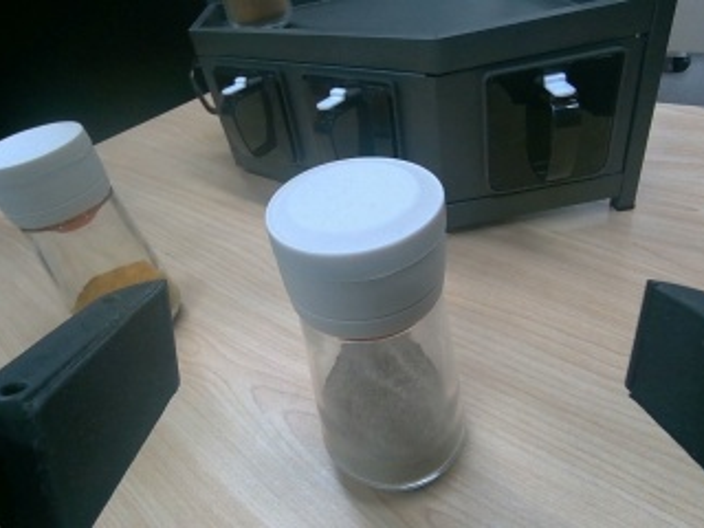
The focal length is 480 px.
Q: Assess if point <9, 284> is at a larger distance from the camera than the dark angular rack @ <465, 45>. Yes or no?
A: yes
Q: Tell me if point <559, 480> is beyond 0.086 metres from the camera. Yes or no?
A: yes
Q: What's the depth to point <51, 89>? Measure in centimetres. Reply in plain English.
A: The estimated depth of point <51, 89> from the camera is 75.8 centimetres.
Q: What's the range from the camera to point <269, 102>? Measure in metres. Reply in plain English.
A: From the lens, point <269, 102> is about 0.415 metres away.
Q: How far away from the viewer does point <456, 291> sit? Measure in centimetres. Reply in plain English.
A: From the viewpoint of this photo, point <456, 291> is 32.5 centimetres away.
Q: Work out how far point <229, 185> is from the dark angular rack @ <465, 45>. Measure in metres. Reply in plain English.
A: The direct distance between point <229, 185> and the dark angular rack @ <465, 45> works out to 0.310 metres.
